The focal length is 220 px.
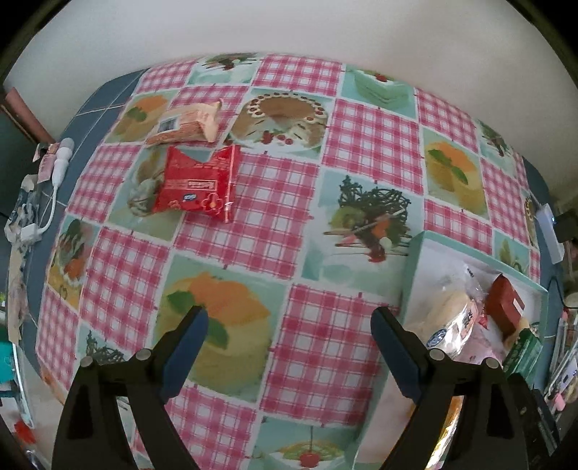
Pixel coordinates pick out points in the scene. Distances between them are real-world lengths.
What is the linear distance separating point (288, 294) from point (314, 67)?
1.040 feet

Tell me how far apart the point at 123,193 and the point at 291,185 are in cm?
21.2

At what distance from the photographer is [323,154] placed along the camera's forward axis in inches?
8.77

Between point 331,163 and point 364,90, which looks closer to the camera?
point 331,163

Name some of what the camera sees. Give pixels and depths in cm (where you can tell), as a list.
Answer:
- white cable (54, 196)
- red snack bag (198, 183): 18.0 cm
- tray (415, 260): 16.5 cm
- beige wafer pack (187, 122): 20.4 cm

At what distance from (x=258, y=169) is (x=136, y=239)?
0.506ft

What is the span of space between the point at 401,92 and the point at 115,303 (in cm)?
46.7

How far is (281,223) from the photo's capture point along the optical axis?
0.203 m

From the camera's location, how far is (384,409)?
0.457ft

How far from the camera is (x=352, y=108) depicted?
0.791 feet

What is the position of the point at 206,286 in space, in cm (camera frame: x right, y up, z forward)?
(-7.3, -3.4, 18.8)

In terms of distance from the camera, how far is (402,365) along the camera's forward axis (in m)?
0.072

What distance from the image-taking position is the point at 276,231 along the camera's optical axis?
202mm

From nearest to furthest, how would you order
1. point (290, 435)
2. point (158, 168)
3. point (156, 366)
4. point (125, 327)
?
point (156, 366)
point (290, 435)
point (125, 327)
point (158, 168)

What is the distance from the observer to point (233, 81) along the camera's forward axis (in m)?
0.255

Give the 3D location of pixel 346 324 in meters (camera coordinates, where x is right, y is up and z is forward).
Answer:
(0.050, -0.065, 0.179)

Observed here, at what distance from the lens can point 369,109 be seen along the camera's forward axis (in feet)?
0.789
